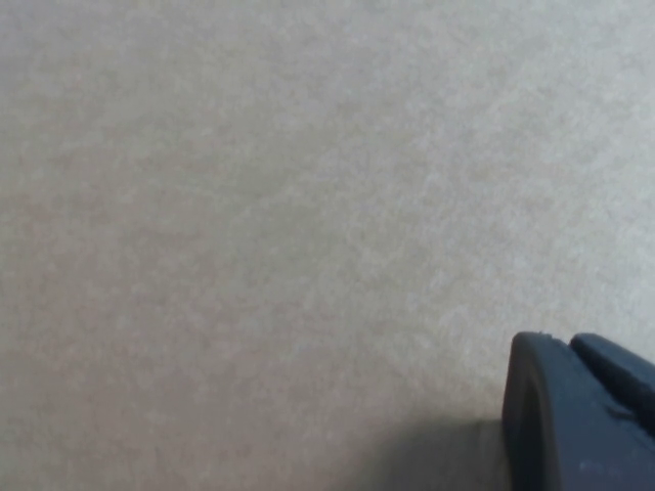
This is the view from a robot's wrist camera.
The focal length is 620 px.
camera-to-point (425, 65) distance: 15.5 centimetres.
point (179, 232) compared to point (128, 443), nearer: Point (128, 443).
point (440, 265) vs point (408, 105) closest: Point (440, 265).
sensor-to-point (626, 130) distance: 14.8 centimetres.
point (321, 305) distance from viewpoint: 11.3 centimetres.
